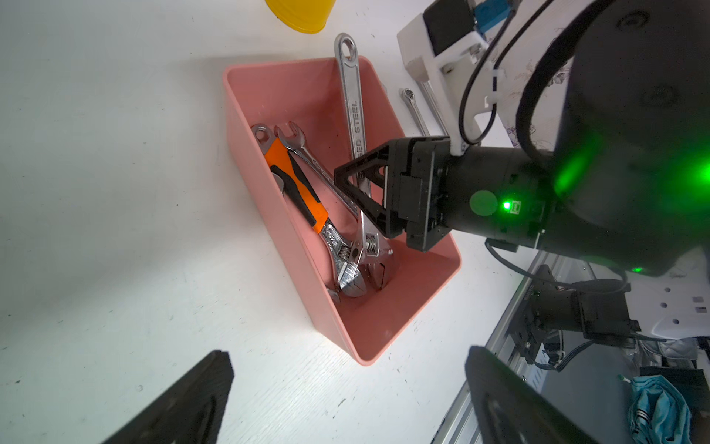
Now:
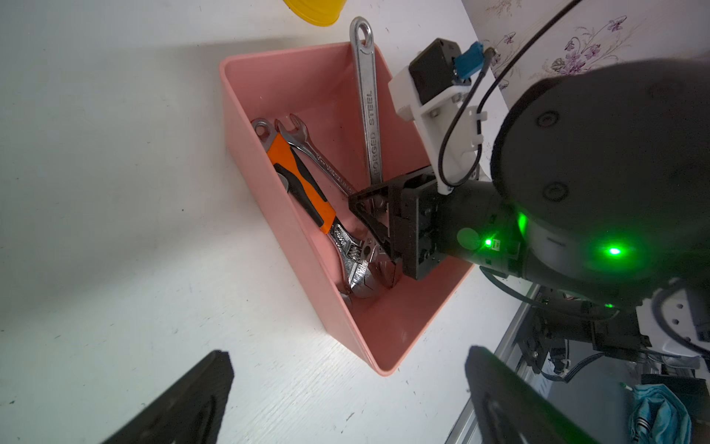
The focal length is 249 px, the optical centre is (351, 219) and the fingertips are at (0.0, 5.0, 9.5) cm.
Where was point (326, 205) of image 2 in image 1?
[319, 206]
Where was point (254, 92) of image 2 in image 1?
[254, 100]
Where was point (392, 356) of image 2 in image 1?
[373, 348]
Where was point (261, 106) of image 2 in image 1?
[261, 113]
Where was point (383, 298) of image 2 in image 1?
[371, 299]
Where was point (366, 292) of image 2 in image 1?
[355, 291]
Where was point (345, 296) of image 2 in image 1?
[333, 293]
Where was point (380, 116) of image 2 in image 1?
[366, 124]
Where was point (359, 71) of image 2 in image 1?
[344, 84]
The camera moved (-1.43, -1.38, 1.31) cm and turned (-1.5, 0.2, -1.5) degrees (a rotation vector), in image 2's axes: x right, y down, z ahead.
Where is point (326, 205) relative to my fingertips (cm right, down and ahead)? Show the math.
Match in image 1: (319, 206)
Lens distortion: small
Without the rotation = (319, 206) rotated by (1.5, -0.2, 1.5) degrees = (318, 199)
Disparity in x = 318 - 326 = -8 px, too small to triangulate
Depth by eye: about 25.6 cm
Right of the camera: about -2.5 cm
Down from the camera: about -1.3 cm
From the fingertips = (right, down, depth) - fingertips = (-2.5, -1.3, 25.6) - (0.0, 5.0, 9.5) = (-2.5, -6.3, 16.1) cm
Would closing now pinch that exact spot? no
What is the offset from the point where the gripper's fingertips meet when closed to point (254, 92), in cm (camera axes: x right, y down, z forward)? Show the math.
Match in image 1: (254, 100)
Lens distortion: small
Without the rotation = (254, 100) rotated by (1.5, -0.2, 1.5) degrees = (255, 89)
Disparity in y = 89 - 92 = -3 px, too small to triangulate
Depth by eye: about 20.5 cm
Right of the camera: about -7.9 cm
Down from the camera: about -9.8 cm
From the fingertips = (right, down, depth) - fingertips = (-7.9, -9.8, 20.5) - (0.0, 5.0, 9.5) = (-7.9, -14.8, 11.0) cm
Would closing now pinch that exact spot? no
